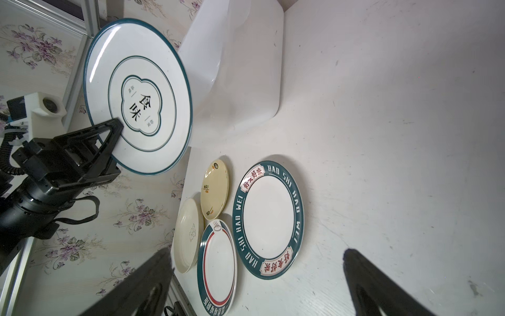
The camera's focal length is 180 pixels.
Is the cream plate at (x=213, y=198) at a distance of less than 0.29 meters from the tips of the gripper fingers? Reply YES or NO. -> NO
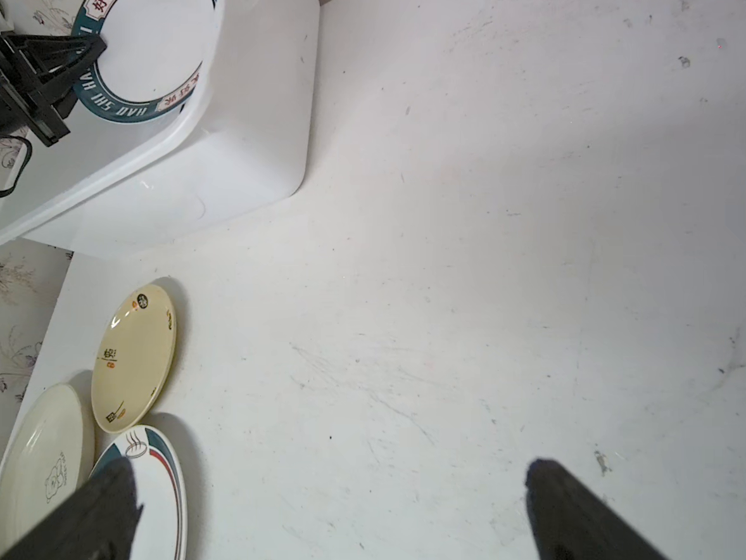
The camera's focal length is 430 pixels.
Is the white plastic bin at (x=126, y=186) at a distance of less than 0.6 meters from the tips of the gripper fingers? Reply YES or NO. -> YES
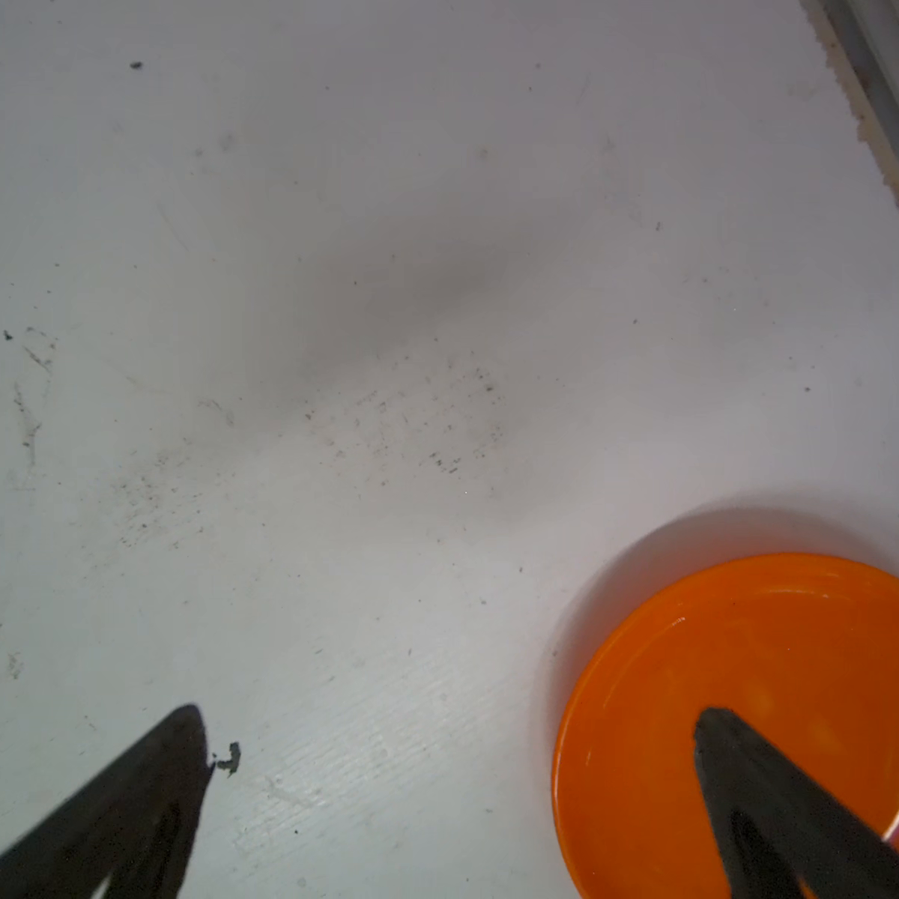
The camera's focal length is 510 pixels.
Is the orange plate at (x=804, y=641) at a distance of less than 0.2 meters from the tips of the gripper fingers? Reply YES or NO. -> YES
